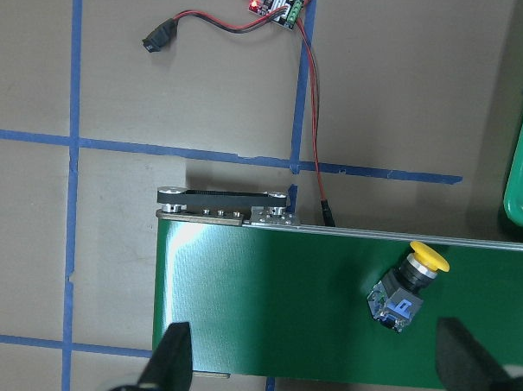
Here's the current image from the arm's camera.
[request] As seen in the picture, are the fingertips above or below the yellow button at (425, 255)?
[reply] below
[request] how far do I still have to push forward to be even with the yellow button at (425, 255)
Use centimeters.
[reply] ~18.8 cm
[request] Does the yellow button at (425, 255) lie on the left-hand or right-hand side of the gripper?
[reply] right
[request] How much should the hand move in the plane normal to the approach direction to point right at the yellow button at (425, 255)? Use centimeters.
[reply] right by 11.4 cm / down by 2.4 cm
